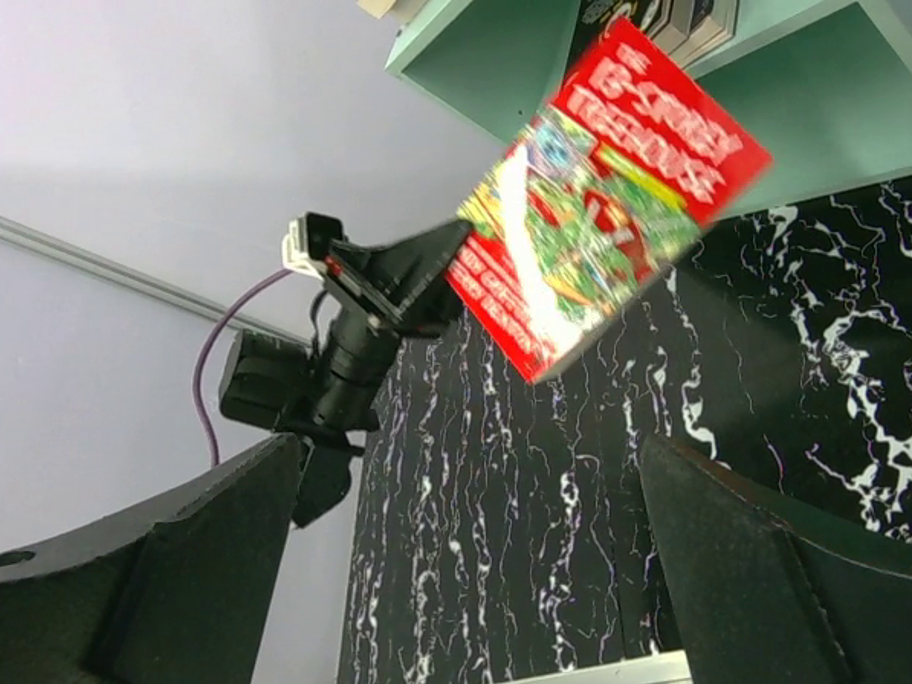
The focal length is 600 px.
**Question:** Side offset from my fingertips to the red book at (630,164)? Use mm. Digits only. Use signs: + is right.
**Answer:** +97

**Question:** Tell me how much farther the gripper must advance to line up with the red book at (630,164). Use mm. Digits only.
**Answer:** 251

